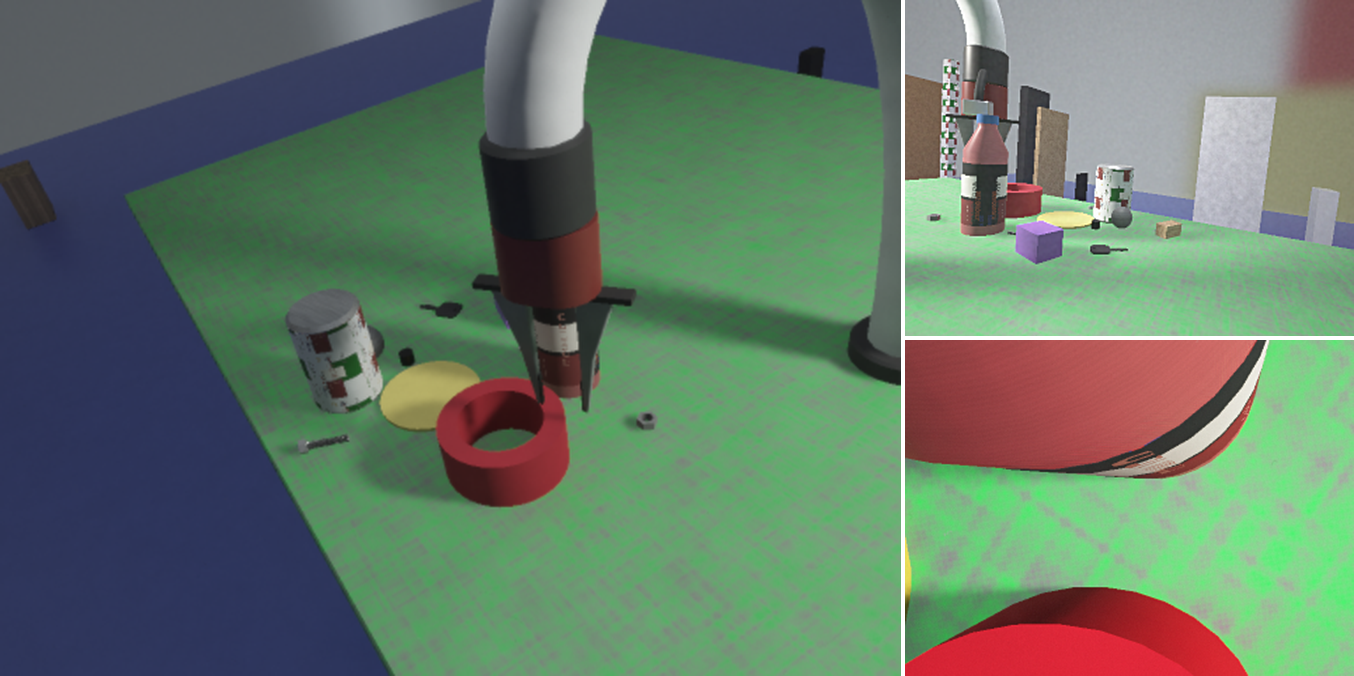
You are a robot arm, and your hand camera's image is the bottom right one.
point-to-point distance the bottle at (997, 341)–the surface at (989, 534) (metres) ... 0.150
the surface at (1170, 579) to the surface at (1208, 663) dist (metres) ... 0.038
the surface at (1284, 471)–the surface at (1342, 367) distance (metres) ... 0.035
